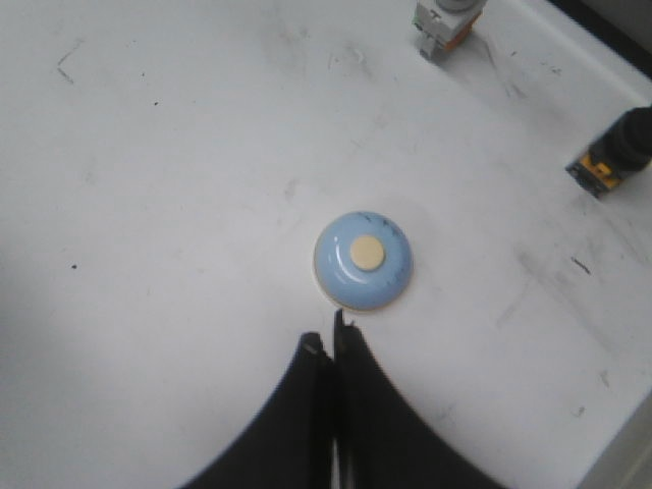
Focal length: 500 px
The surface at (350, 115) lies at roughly 13.4 inches from the camera.
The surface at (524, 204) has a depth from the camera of 12.9 inches.
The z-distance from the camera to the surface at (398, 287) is 11.5 inches.
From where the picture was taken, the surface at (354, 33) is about 14.0 inches away.
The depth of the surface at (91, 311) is 12.4 inches.
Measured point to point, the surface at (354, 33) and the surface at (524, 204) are 6.5 inches apart.
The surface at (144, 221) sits 12.8 inches from the camera.
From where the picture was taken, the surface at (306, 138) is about 13.3 inches away.
